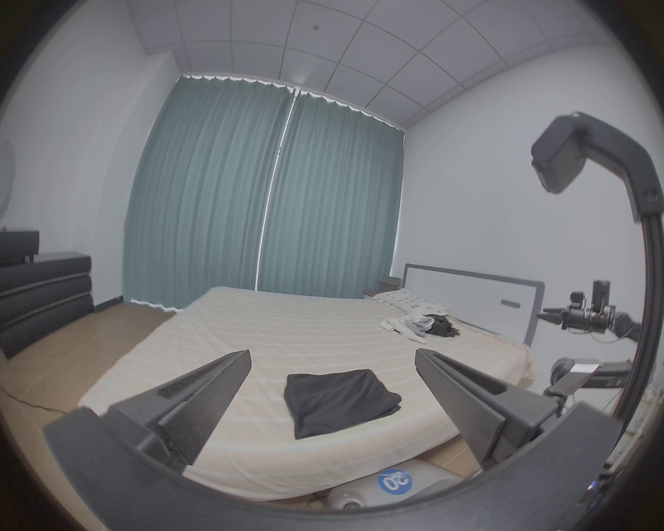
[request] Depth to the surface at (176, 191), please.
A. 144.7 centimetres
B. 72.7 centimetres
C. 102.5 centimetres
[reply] A
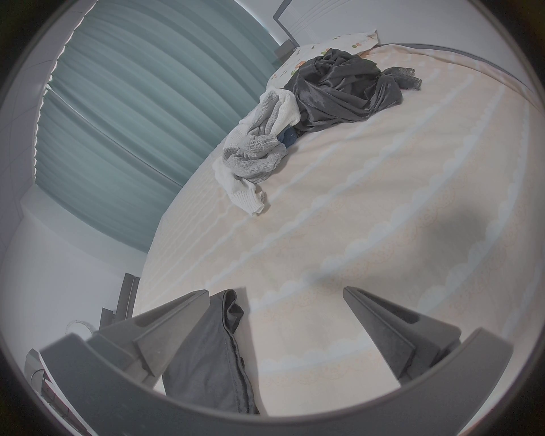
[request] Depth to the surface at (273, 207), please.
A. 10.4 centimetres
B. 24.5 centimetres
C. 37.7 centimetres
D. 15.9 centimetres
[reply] B
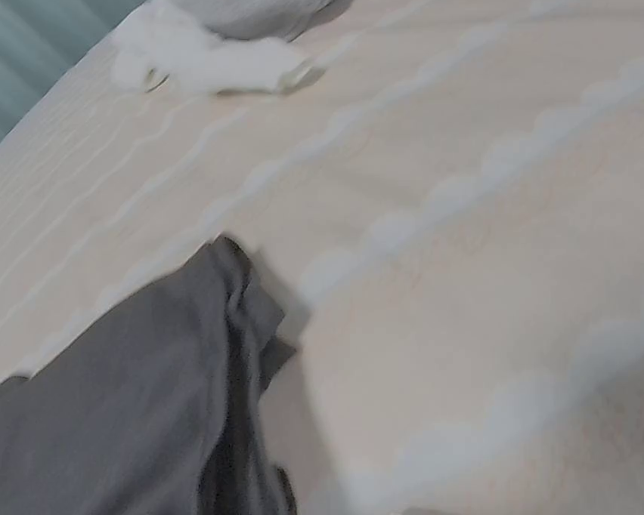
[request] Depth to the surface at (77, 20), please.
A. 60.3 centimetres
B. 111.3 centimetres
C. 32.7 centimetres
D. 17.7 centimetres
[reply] B
